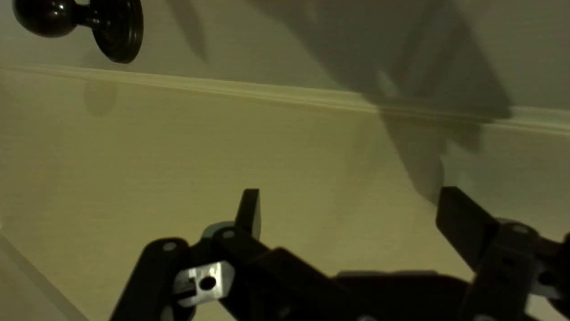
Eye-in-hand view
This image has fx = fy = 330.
**Question:** The point at (523,235) is further than the point at (513,265) by how much?
**Answer:** 2.1 cm

**Question:** In three-dimensional space, how far apart are the point at (524,247) and the point at (523,235)?
**Answer:** 1.0 cm

**Question:** How far does the point at (194,283) lie from the point of view of this shot?
**Answer:** 11.3 cm

**Question:** Give an estimate of the distance between the point at (444,289) and the point at (194,283).
**Answer:** 7.8 cm

**Question:** How far from the camera would you say the point at (545,292) is?
**Answer:** 11.4 cm

**Question:** Estimate the distance from the camera to the point at (444,289).
**Answer:** 9.0 cm

